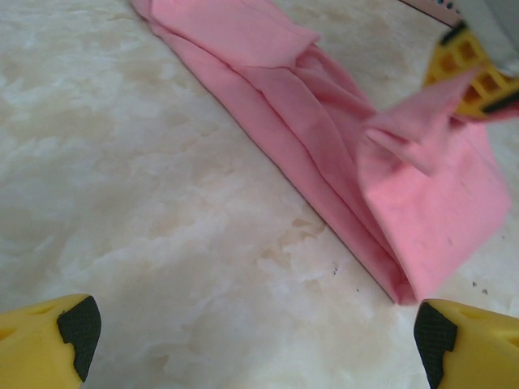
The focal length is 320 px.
[request] whats the distance gripper tips -> the pink cloth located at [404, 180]
[reply] 6.1in
